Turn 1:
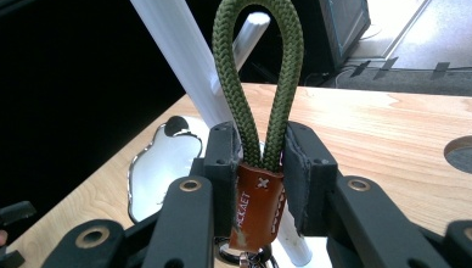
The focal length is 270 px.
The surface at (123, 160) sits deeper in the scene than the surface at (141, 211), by 236 mm.
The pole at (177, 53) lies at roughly 114 mm from the camera.
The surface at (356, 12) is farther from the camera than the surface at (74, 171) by 671 mm.
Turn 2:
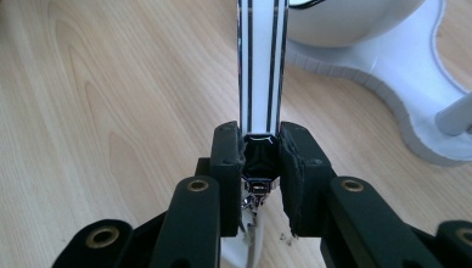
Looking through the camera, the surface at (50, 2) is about 277 mm away.
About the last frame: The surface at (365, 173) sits 191 mm from the camera.
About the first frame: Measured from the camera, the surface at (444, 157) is 251 mm away.
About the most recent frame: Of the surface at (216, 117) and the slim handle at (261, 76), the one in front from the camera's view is the slim handle at (261, 76).
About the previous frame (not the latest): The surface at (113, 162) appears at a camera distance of 536 mm.
